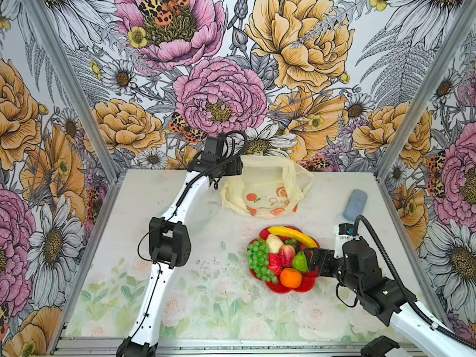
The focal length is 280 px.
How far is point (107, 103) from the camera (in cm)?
101.4
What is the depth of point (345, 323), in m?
0.847
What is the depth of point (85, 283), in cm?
92.3
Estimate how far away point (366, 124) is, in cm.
109.3
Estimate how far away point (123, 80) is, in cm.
94.9
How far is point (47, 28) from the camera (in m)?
0.802
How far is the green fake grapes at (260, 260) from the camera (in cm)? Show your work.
Physical size: about 13.4 cm
Endpoints: (254, 239), (265, 280)
Size in pixels = sqrt((265 - 254)^2 + (280 - 239)^2) = 42 px
Distance from the camera = focal length * physical size / size in pixels = 280 * 13.4 / 42 = 89.3 cm
